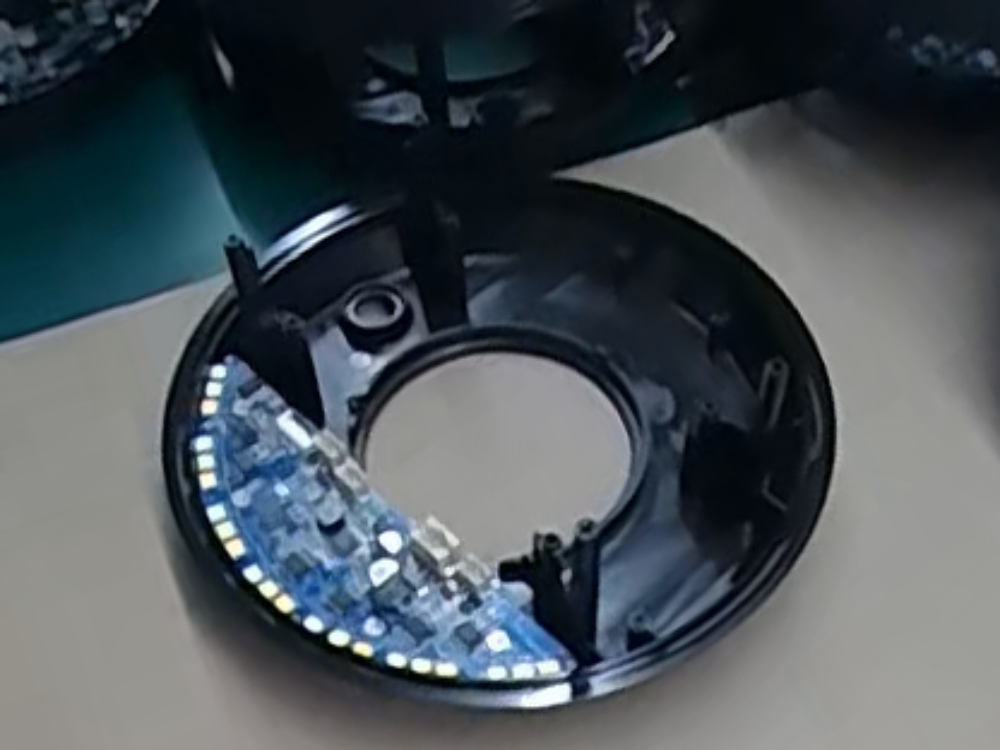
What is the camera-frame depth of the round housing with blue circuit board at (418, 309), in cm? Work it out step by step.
Edge pixels: (162, 438), (838, 438)
Actual size across the view ≈ 13.7 cm
Size in the image = 838 - 162 = 676 px
Focal length ≈ 1420 px
Distance from the camera = focal length × actual size / size in the image = 1420 × 13.7 / 676 = 28.8 cm
